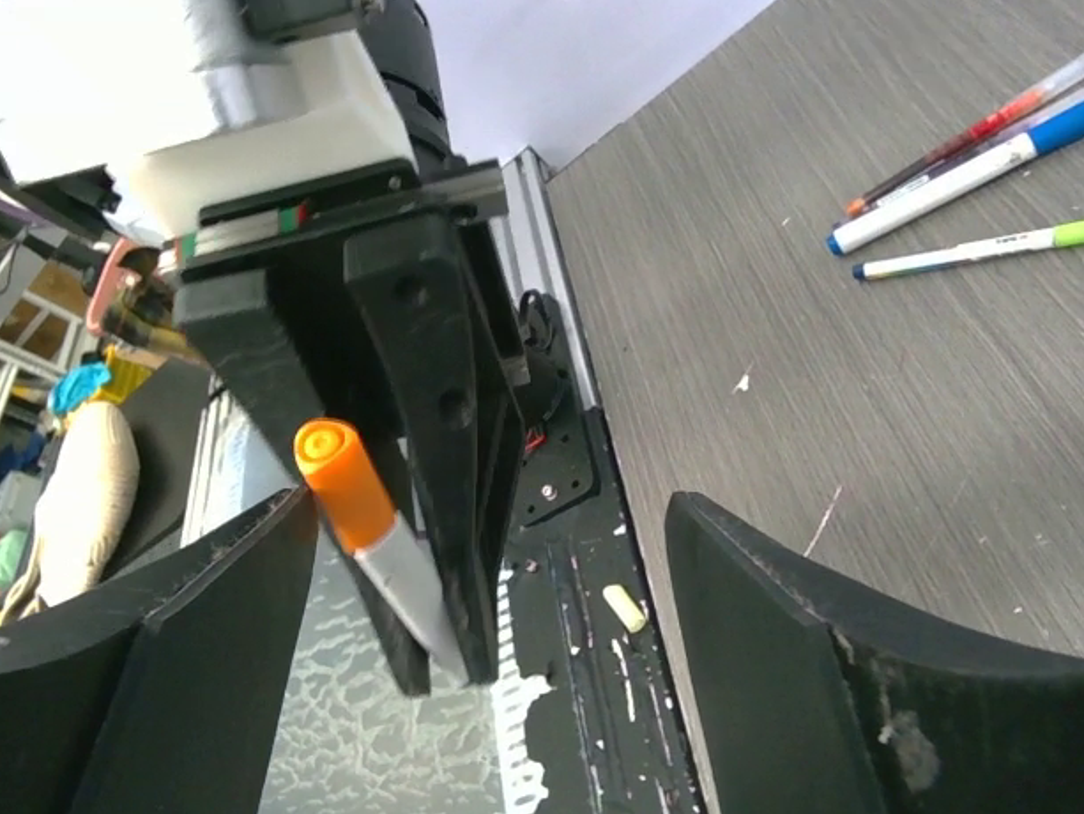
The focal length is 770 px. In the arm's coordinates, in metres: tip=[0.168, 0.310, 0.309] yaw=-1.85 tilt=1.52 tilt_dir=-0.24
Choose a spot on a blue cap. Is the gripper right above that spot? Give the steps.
Blue cap: pixel (1076, 121)
Going straight down, the gripper lands at: (914, 759)
Offset right in the picture: about 0.175 m
Offset up in the picture: about 0.283 m
Picture right, in the arm's axes = (cos(yaw), sin(yaw)) = (cos(-1.85), sin(-1.85)) = (-0.276, -0.961)
Picture up, in the arm's axes = (-sin(yaw), cos(yaw)) = (0.961, -0.276)
Move = offset right * picture right + offset up * picture up = 0.175 * (-0.276, -0.961) + 0.283 * (0.961, -0.276) = (0.224, -0.246) m
New position = tip + move = (0.168, 0.310) + (0.224, -0.246) = (0.392, 0.064) m
Distance to move = sqrt(0.224^2 + (-0.246)^2) = 0.333 m
Lined up (within 0.02 m)? 0.333 >= 0.02, so no
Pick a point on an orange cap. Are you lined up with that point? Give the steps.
Orange cap: pixel (342, 478)
Going straight down, the gripper lands at: (914, 759)
Offset right in the picture: about -0.017 m
Offset up in the picture: about 0.002 m
Picture right, in the arm's axes = (cos(yaw), sin(yaw)) = (cos(-1.85), sin(-1.85)) = (-0.276, -0.961)
Picture up, in the arm's axes = (-sin(yaw), cos(yaw)) = (0.961, -0.276)
Move = offset right * picture right + offset up * picture up = -0.017 * (-0.276, -0.961) + 0.002 * (0.961, -0.276) = (0.007, 0.016) m
New position = tip + move = (0.168, 0.310) + (0.007, 0.016) = (0.175, 0.326) m
Distance to move = sqrt(0.007^2 + 0.016^2) = 0.017 m
Lined up (within 0.02 m)? 0.017 < 0.02, so yes
